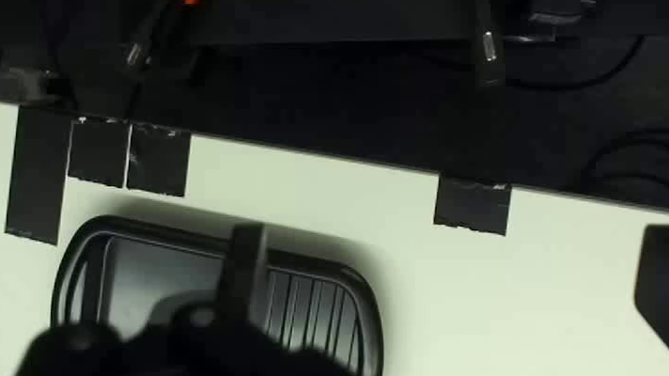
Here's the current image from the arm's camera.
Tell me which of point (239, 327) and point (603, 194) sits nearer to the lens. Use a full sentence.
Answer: Between point (239, 327) and point (603, 194), the lens is nearest to point (239, 327).
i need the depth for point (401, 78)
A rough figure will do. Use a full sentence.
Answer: From the lens, point (401, 78) is about 1318 mm away.
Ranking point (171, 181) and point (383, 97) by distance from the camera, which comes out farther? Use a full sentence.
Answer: Of the two, point (171, 181) and point (383, 97), the farther is point (383, 97).
